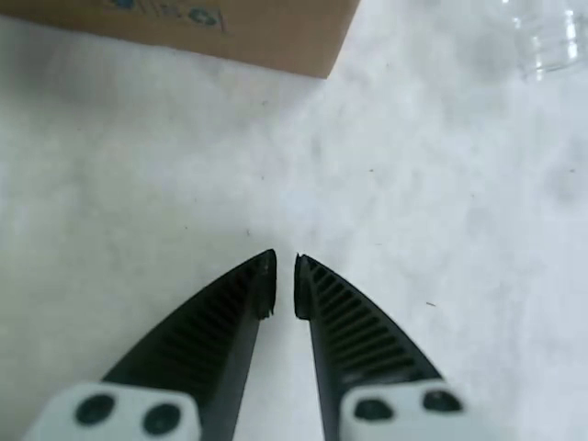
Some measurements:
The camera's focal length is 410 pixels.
Camera distance of the spot at pixel column 7, row 358 (mm)? Leave out the unit.
Answer:
145
The spot at pixel column 362, row 16 is how far from the camera (mm)? Leave out the unit.
Answer:
160
How far away does the spot at pixel column 146, row 387 sit from the point where this was shot (mm)? Leave out the unit.
Answer:
80
At what distance from the camera does the spot at pixel column 271, row 84 appear (mm)? Leave out the unit.
Answer:
157
How far does the spot at pixel column 7, row 360 lie from the point of view of this shot (mm)? Leave out the unit.
Answer:
145
What depth does the camera see the spot at pixel column 525, row 367 at (mm)? Leave out the unit.
Answer:
153
how far away is the spot at pixel column 230, row 118 from the camera in this shot
Answer in mm. Leave out the unit.
Answer:
155
